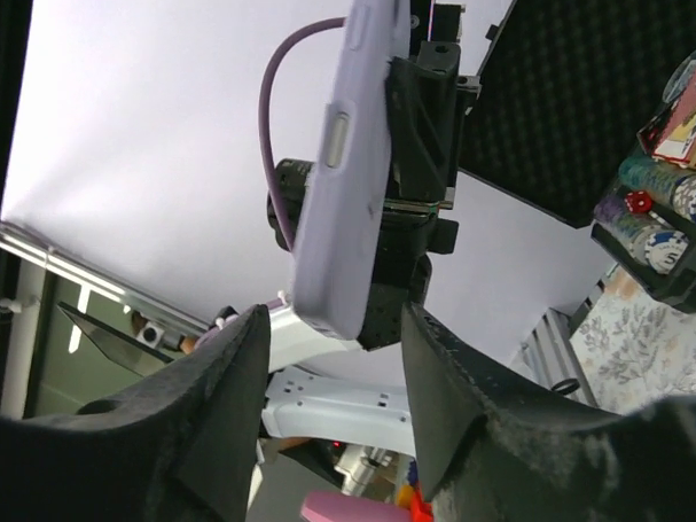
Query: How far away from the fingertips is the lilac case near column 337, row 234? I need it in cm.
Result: The gap between the jaw tips and the lilac case near column 337, row 234 is about 2.4 centimetres.
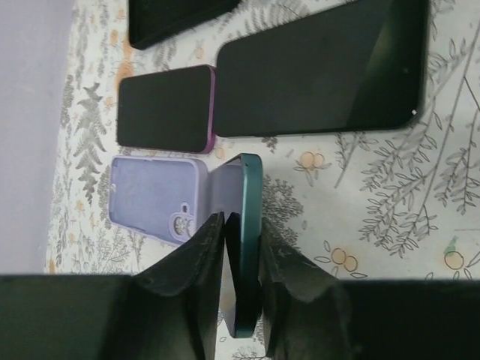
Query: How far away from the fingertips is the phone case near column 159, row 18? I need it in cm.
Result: The gap between the jaw tips and the phone case near column 159, row 18 is about 24.0 centimetres.
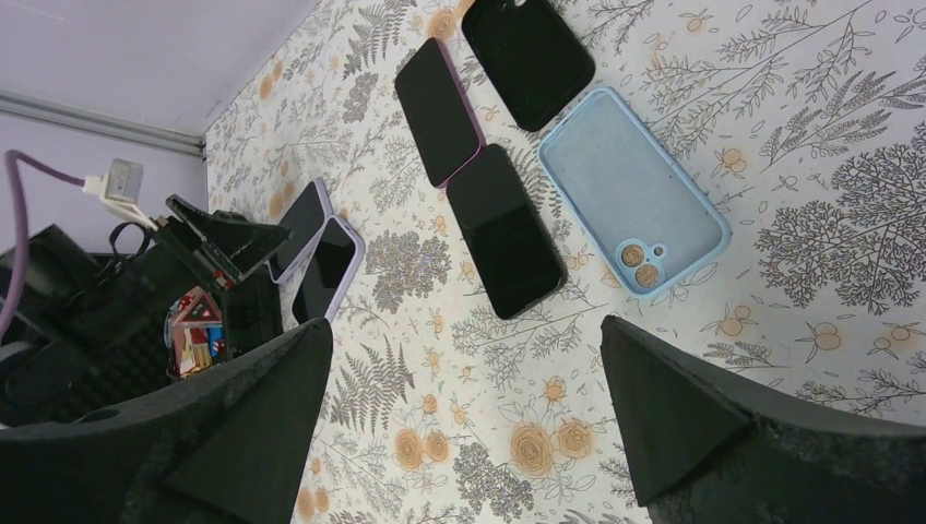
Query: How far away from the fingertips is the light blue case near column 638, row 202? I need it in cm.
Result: The gap between the jaw tips and the light blue case near column 638, row 202 is about 22.6 centimetres.
